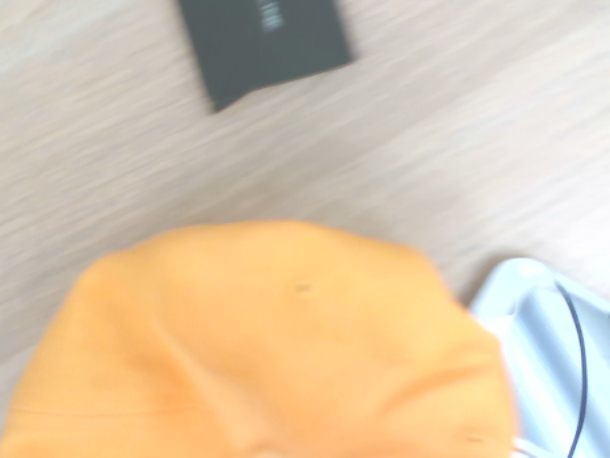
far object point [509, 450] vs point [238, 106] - point [238, 106]
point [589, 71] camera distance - 13 inches
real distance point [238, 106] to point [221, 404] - 5 inches
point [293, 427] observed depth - 10 inches
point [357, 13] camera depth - 13 inches
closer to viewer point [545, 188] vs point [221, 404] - point [221, 404]
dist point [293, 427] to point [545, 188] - 6 inches
